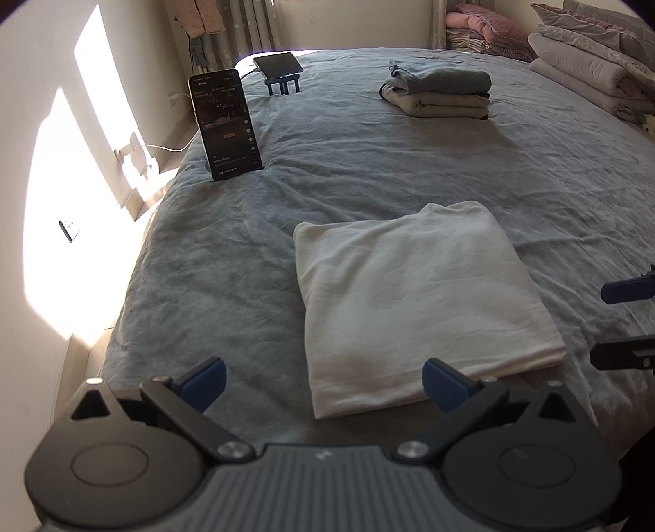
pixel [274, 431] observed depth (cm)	16.3
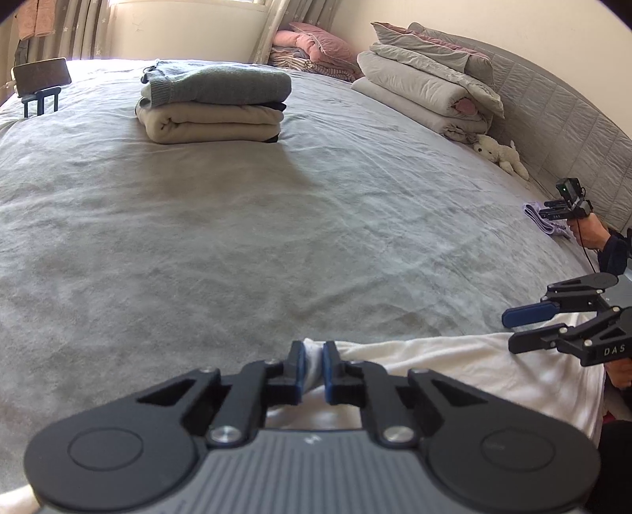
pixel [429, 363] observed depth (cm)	17.1
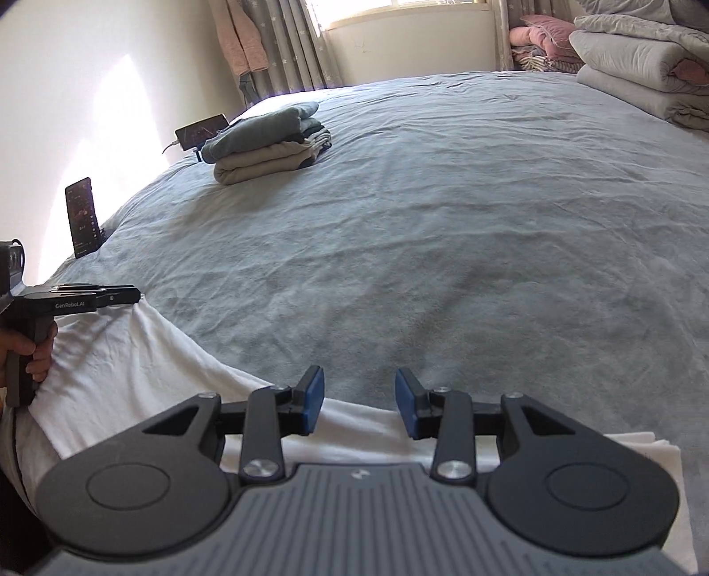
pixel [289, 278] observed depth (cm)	28.1
